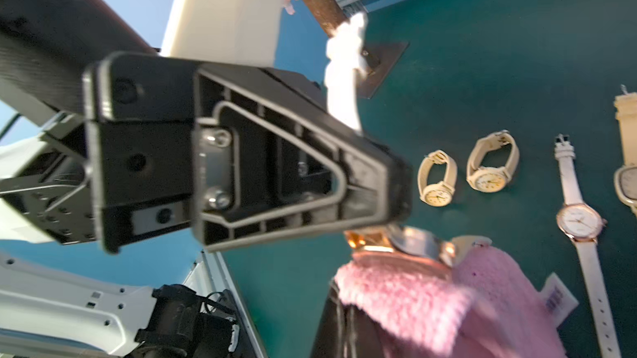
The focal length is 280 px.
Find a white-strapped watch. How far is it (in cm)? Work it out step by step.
Position in the image: (486, 179)
Endpoints: (480, 191), (506, 130)
Span in the image = √((506 - 480)² + (191 - 130)²) = 66 px
True span ≈ 7.6 cm
Depth = focal length × true span / span in the image = 280 × 7.6 / 66 = 32.2 cm
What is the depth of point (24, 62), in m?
0.129
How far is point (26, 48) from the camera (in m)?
0.126
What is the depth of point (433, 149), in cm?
39.7
